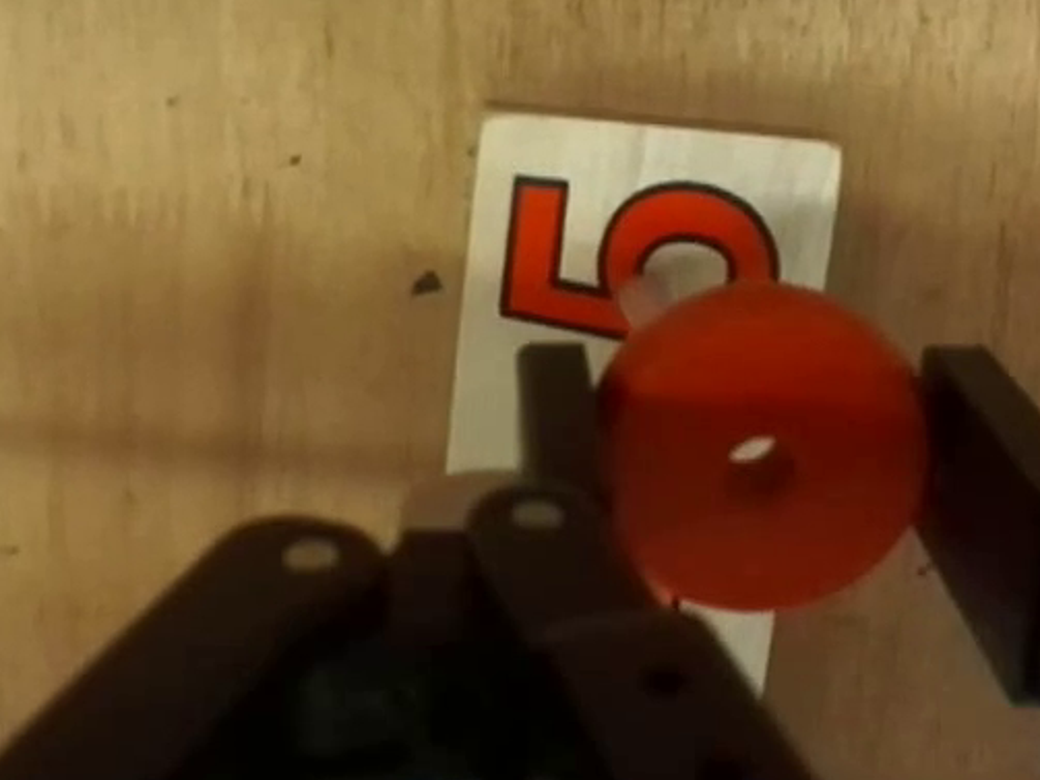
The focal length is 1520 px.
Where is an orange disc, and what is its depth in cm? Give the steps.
Pixel: (759, 400)
Edge pixels: (746, 282), (782, 607)
Size in the image = sqrt((782 - 746)^2 + (607 - 282)^2) = 327 px
Physical size ≈ 3.5 cm
Depth = focal length * physical size / size in the image = 1520 * 3.5 / 327 = 16.3 cm
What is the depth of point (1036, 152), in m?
0.234
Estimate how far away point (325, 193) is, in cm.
23.1
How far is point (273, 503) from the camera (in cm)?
24.2
